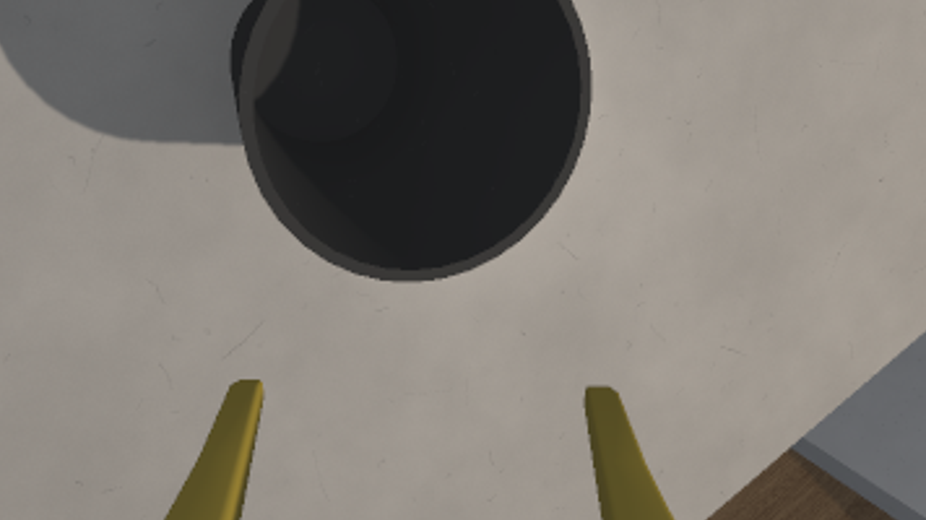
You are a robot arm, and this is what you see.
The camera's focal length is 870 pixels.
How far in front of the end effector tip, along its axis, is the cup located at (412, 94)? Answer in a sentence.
The along-axis distance from the fingertips to the cup located at (412, 94) works out to 16.9 cm.

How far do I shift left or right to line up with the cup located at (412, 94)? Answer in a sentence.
The side-to-side move that centers the gripper on the cup located at (412, 94) is 0.6 cm to the left.

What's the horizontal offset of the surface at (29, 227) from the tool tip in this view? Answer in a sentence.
Relative to the jaws, the side-to-side position of the surface at (29, 227) is 12.6 cm to the left.

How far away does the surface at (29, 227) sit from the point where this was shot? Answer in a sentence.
The range from the camera to the surface at (29, 227) is 27.5 cm.

